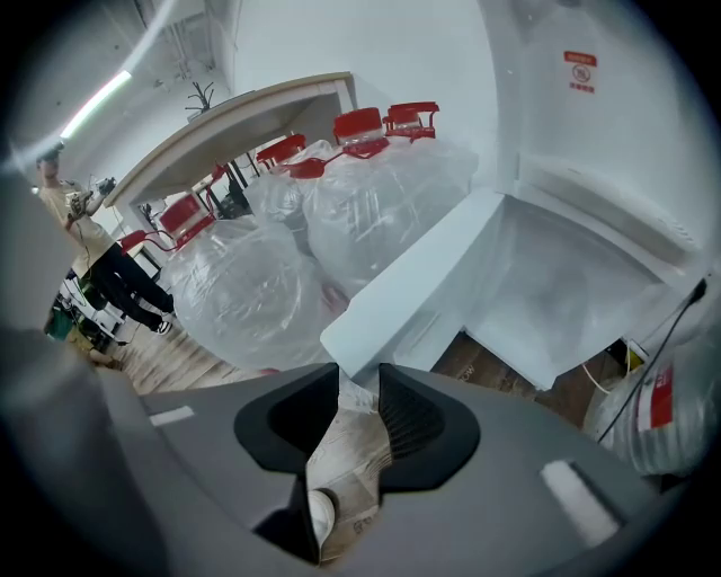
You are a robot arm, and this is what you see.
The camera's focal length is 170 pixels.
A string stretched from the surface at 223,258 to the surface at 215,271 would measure 0.019 metres.
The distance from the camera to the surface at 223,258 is 0.183 metres.
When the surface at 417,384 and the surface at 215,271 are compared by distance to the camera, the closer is the surface at 417,384.
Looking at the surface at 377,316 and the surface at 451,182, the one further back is the surface at 451,182.
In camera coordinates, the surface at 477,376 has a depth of 0.338 metres.
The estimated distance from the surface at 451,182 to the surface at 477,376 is 0.427 metres.
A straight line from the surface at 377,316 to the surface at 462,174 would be 0.243 metres long.
